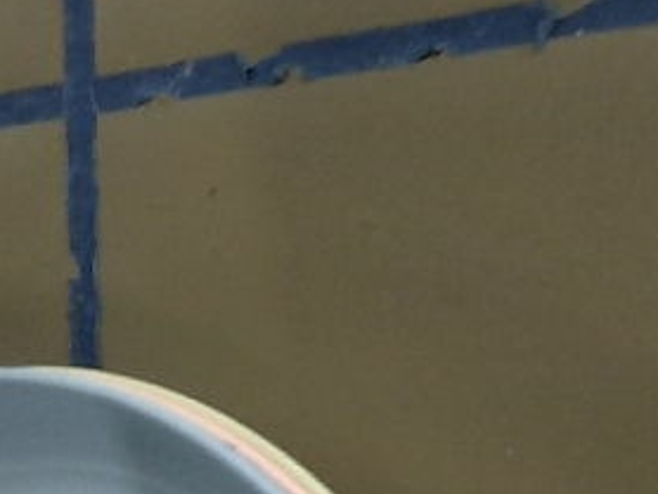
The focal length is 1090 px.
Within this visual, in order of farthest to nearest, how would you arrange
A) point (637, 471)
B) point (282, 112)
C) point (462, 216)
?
point (282, 112) → point (462, 216) → point (637, 471)

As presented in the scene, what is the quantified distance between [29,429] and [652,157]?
15.9 cm

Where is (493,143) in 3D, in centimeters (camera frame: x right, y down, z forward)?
(3.9, -2.4, 25.7)

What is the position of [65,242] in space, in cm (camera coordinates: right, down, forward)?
(-7.0, -0.1, 30.2)

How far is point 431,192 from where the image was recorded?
10.29 inches

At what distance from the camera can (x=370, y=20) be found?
0.27m

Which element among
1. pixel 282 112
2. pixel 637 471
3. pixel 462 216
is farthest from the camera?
pixel 282 112

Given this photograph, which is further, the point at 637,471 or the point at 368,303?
the point at 368,303

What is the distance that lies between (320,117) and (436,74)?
0.03m

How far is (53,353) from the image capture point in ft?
0.98

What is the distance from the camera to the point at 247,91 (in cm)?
28.5

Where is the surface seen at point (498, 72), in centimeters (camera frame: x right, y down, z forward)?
(4.0, -4.1, 25.8)

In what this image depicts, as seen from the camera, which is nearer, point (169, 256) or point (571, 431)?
point (571, 431)

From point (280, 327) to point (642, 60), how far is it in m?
0.11

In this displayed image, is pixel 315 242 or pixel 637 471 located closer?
pixel 637 471

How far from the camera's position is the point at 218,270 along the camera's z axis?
0.925ft

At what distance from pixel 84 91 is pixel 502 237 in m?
0.12

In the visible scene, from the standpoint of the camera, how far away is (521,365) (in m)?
0.25

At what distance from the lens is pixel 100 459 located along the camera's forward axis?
0.865 feet

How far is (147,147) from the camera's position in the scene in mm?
295

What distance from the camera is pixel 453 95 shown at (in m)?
0.26

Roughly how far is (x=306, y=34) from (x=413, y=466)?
111 millimetres
